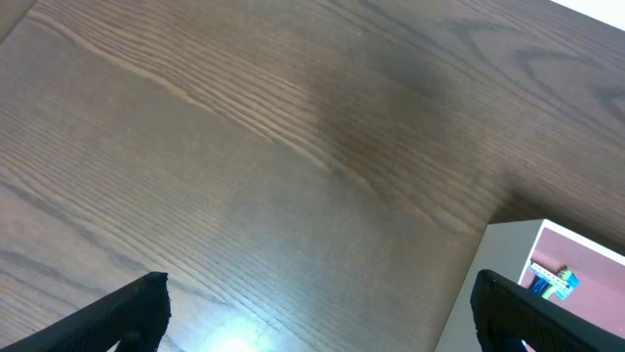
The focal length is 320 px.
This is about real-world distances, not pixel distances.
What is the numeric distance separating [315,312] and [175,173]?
224mm

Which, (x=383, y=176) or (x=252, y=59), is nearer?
(x=383, y=176)

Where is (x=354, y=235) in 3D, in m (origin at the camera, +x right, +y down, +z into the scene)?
(0.046, 0.066, 0.357)

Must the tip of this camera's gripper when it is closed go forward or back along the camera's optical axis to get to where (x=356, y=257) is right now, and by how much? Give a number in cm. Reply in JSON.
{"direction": "forward", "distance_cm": 25.7}

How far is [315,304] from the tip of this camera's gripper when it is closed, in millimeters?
268

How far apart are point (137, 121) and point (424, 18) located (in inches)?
15.31

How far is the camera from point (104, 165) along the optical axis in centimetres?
37.1

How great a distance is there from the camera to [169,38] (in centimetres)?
40.5

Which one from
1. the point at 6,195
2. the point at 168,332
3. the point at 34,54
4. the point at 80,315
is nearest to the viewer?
the point at 80,315

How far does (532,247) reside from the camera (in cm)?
27.2

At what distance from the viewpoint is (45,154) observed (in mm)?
373

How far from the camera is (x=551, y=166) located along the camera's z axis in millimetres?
377

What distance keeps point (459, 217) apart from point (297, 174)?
193 millimetres

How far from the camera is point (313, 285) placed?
34.6cm

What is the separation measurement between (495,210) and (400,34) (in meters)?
0.248

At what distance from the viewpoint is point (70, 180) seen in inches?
14.44

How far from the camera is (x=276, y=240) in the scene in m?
0.355

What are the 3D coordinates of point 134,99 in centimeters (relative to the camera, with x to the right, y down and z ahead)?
(-22.2, -9.5, 38.8)

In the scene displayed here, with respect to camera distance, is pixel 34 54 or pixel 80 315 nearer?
pixel 80 315

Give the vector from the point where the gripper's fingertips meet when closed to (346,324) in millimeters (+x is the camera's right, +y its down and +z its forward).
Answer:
(35, 124, 243)

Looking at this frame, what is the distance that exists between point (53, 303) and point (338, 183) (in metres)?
0.338

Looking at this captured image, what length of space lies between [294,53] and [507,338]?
0.389m

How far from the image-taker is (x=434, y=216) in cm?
36.3

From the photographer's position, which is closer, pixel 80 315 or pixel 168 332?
pixel 80 315

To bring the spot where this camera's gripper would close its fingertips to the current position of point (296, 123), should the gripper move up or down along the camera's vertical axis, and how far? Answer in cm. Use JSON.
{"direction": "up", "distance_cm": 9.8}

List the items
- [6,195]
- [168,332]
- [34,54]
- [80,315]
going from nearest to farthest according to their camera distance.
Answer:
1. [80,315]
2. [168,332]
3. [6,195]
4. [34,54]

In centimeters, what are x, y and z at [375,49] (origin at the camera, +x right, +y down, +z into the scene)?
(7.8, -16.3, 40.6)
